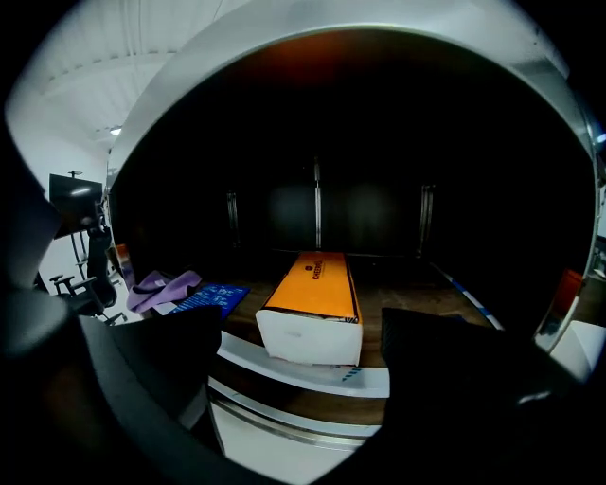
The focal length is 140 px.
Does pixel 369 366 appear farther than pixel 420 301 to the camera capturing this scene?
No

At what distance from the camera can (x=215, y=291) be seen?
9.60 inches

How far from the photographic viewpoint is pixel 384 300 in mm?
216

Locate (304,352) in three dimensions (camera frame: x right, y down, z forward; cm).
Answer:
(0.3, 10.2, 10.9)

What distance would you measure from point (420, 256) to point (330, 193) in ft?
1.24

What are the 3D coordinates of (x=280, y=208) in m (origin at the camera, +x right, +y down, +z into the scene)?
(-0.074, -0.116, 0.514)

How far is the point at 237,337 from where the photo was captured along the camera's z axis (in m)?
0.15

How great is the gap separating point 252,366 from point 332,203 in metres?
0.46

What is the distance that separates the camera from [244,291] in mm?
256

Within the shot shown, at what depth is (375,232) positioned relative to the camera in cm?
44.1

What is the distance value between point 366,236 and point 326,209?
0.16m

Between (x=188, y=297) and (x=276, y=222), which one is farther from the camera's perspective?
(x=276, y=222)

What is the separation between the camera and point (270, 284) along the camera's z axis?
29.4 cm

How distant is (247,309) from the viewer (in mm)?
212

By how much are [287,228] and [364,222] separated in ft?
0.89

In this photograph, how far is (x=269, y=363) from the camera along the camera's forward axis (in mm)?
121

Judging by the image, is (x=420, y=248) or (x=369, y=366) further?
(x=420, y=248)

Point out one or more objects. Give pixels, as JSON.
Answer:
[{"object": "orange box", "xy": [311, 279]}]
